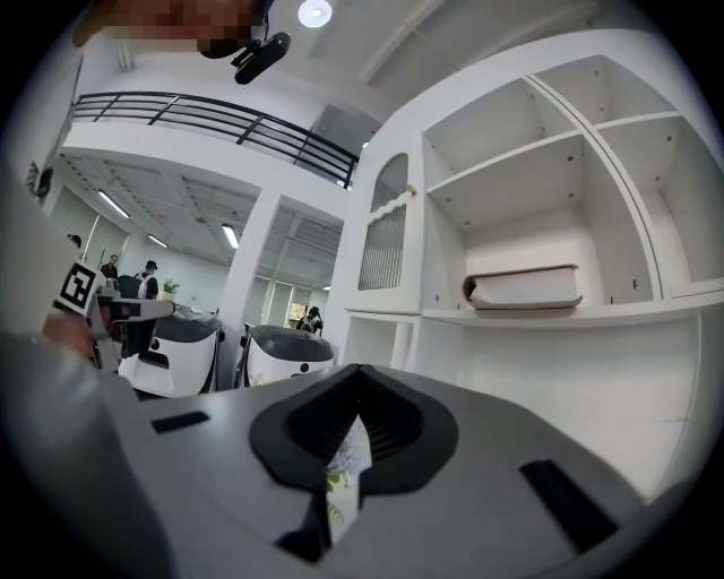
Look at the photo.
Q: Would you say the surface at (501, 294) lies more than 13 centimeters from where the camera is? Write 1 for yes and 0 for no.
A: 1
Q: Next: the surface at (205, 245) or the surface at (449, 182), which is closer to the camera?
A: The surface at (449, 182)
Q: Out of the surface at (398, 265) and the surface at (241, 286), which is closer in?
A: The surface at (398, 265)
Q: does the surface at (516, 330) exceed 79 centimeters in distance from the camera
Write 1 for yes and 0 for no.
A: 0
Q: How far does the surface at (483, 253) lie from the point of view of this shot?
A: ~46.2 centimeters
